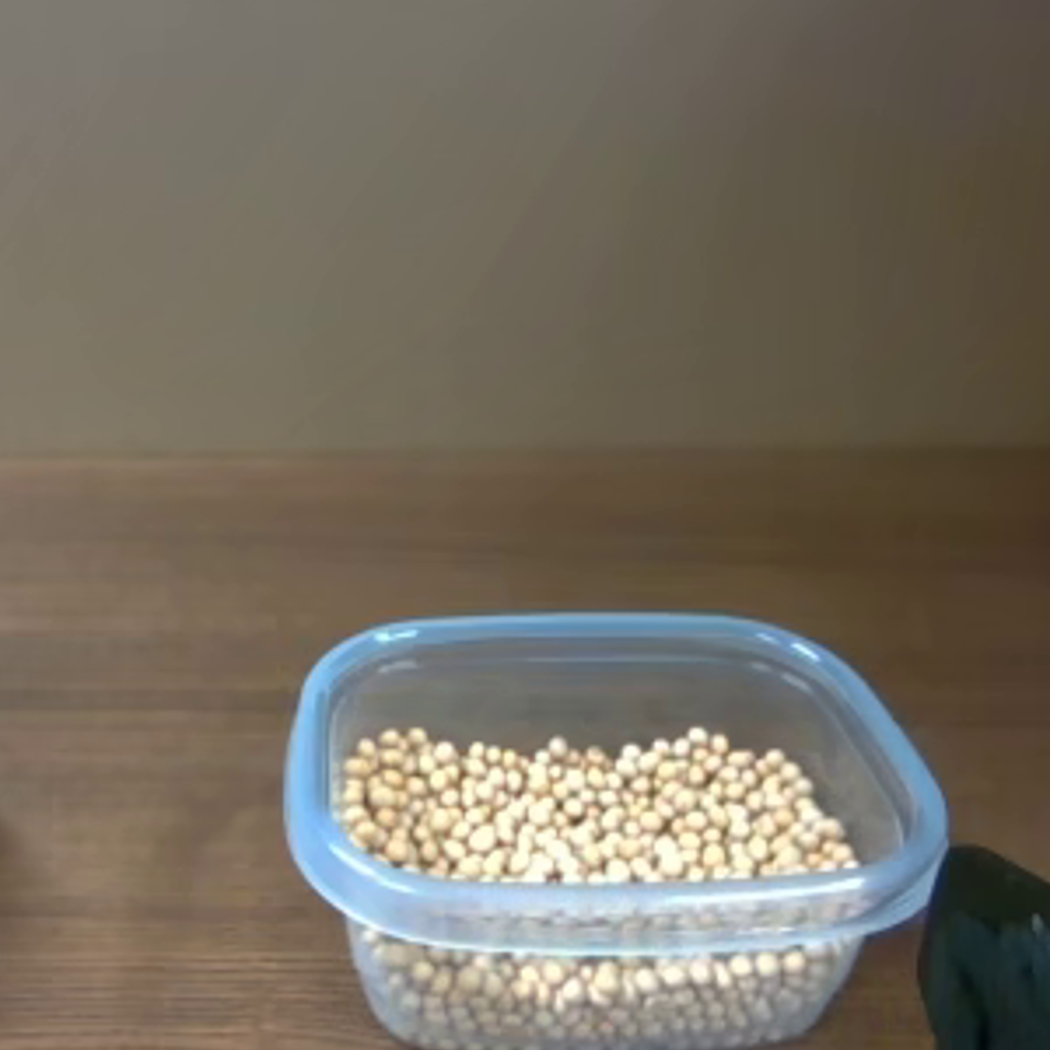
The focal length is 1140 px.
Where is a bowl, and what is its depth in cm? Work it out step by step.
Location: (565, 971)
Opposite edges: (293, 843), (947, 828)
Span in pixels = √((947 − 293)² + (843 − 828)²) = 654 px
Physical span ≈ 15.3 cm
Distance = focal length × physical span / span in pixels = 1140 × 15.3 / 654 = 26.7 cm
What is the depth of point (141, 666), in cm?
44.9
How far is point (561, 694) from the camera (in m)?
0.347
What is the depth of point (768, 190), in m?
0.586
